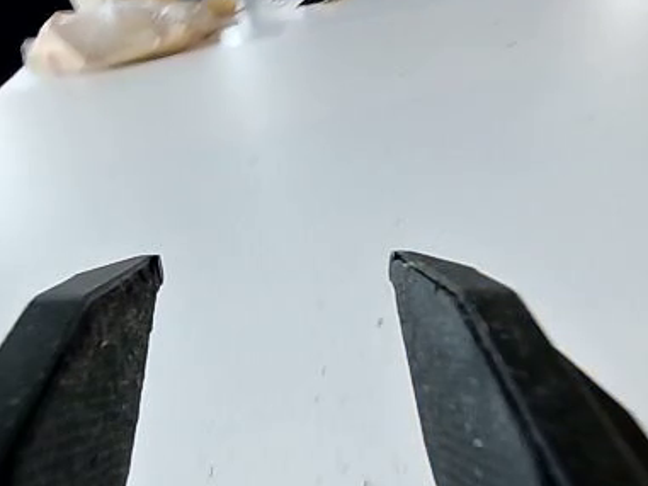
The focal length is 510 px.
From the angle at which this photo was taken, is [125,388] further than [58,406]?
Yes

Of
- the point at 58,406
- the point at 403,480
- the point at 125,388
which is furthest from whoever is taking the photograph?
the point at 403,480

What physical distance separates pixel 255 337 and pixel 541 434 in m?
0.16

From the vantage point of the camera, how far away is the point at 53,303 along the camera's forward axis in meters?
0.07

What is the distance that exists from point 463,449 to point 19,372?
2.25 inches

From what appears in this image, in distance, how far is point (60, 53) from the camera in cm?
51.7

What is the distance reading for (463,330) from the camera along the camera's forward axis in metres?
0.07

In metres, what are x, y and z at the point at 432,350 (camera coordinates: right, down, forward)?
(0.016, 0.017, 0.082)

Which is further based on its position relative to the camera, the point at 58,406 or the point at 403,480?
the point at 403,480

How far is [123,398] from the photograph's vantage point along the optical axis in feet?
0.26

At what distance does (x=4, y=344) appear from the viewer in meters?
0.06

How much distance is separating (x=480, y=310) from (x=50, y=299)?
59 millimetres

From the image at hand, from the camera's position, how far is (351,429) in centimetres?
17.1

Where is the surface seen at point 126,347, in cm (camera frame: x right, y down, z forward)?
(-3.2, 1.7, 8.2)

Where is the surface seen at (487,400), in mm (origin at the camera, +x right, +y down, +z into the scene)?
(19, 19, 65)

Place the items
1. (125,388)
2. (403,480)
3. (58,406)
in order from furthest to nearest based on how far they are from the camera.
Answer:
(403,480)
(125,388)
(58,406)

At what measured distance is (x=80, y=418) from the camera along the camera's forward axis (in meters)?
0.06

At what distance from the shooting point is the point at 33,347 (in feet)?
0.20

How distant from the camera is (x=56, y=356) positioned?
6.0 centimetres

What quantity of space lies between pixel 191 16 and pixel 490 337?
1.908ft

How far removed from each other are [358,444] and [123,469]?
0.10 meters

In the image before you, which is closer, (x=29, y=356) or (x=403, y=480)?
(x=29, y=356)

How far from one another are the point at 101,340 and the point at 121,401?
0.01m
